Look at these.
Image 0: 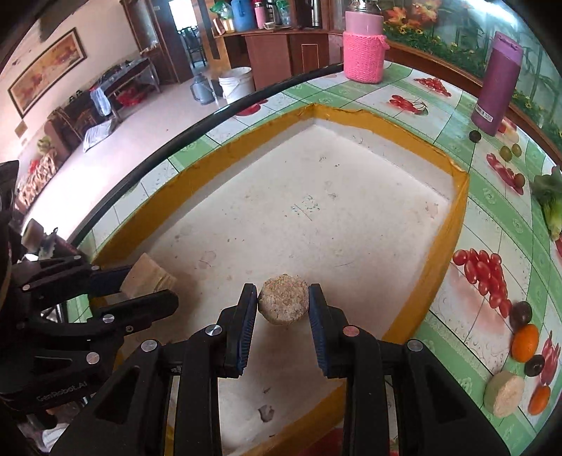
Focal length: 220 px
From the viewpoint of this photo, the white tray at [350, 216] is 0.166 meters away.
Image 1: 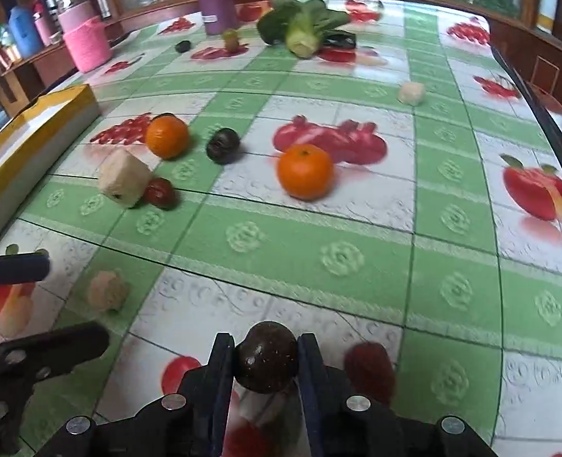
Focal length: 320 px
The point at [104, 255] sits 0.184 meters from the camera.
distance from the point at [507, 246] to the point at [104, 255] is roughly 0.259 meters
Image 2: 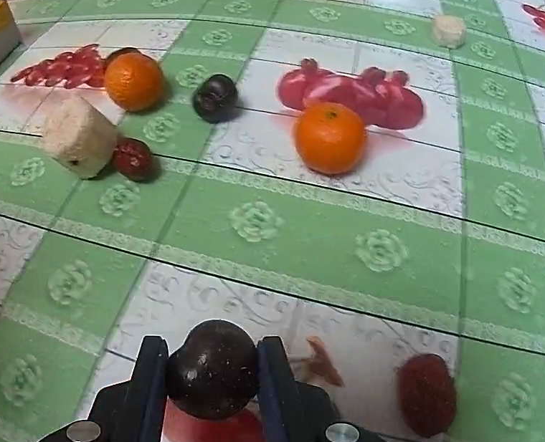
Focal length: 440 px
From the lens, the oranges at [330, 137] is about 0.195 meters away.
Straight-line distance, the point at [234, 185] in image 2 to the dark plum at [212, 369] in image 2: 0.116 meters.
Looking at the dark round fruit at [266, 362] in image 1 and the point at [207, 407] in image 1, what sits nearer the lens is the point at [207, 407] in image 1.
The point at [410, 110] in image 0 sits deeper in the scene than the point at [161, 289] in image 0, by 0.131 meters.
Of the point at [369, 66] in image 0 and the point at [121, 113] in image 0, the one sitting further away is the point at [121, 113] in image 0.
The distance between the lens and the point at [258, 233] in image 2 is 0.193 meters.
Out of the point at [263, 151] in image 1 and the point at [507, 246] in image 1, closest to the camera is the point at [507, 246] in image 1.
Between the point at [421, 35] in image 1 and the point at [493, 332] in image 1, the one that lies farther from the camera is the point at [421, 35] in image 1.
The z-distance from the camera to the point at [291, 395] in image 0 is 0.107 meters.
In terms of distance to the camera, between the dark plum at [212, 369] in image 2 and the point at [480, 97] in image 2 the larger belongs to the point at [480, 97] in image 2.
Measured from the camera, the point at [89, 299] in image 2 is 0.172 meters away.
